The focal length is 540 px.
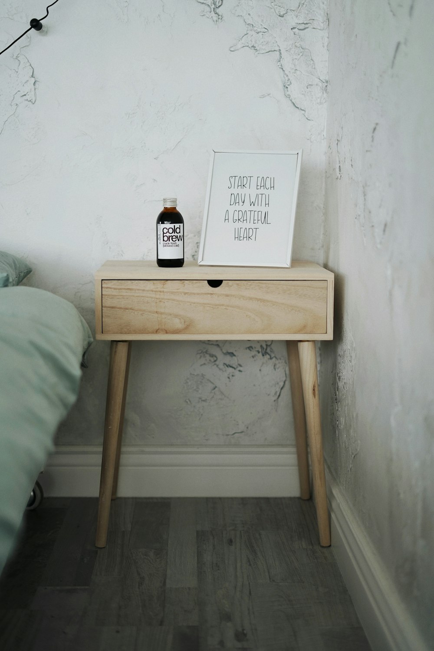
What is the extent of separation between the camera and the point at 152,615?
112 cm

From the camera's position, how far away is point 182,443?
5.42 ft

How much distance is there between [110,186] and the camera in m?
1.52

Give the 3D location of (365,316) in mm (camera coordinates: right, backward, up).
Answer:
(321, -1160, 20)

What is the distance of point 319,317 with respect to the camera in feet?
4.24

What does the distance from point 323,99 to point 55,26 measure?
2.48 ft

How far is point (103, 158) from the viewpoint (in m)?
1.51

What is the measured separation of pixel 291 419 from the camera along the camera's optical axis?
1654 millimetres

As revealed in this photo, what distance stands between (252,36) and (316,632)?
4.79 ft

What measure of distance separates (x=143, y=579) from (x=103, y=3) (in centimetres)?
148

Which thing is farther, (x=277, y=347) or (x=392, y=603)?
(x=277, y=347)

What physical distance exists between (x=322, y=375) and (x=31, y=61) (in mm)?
1205

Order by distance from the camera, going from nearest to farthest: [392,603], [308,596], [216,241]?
[392,603]
[308,596]
[216,241]

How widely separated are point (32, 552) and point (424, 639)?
3.05ft

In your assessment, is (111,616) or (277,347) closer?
(111,616)

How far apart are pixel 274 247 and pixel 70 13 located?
838 mm

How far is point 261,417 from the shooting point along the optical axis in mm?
1651

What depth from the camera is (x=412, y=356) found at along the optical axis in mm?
894

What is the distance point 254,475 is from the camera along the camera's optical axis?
1641mm

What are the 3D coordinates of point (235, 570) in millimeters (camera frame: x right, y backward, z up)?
(45, -1276, -581)

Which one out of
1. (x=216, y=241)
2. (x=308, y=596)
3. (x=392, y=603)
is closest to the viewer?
(x=392, y=603)

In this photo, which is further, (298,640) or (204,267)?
(204,267)

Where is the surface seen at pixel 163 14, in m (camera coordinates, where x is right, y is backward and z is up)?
(-0.14, -1.46, 0.84)
